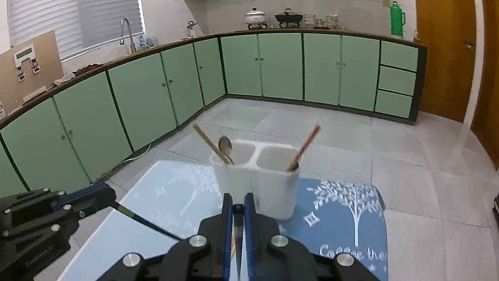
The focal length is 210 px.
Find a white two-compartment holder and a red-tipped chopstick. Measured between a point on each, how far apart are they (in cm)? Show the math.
White two-compartment holder: at (258, 170), depth ~ 32.1 cm
Red-tipped chopstick: at (293, 164), depth ~ 30.2 cm
Offset in the image plane ~ 5.0 cm
Depth offset = 32.1 - 30.2 = 1.9 cm
Distance = sqrt(offset in the image plane**2 + depth offset**2) = sqrt(5.0**2 + 1.9**2) = 5.3 cm
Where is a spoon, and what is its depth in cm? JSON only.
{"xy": [224, 142], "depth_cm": 38.5}
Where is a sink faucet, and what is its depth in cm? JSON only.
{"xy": [122, 42], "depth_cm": 144.2}
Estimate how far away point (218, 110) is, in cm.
219.2
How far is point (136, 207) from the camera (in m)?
0.435
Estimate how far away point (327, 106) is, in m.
1.943
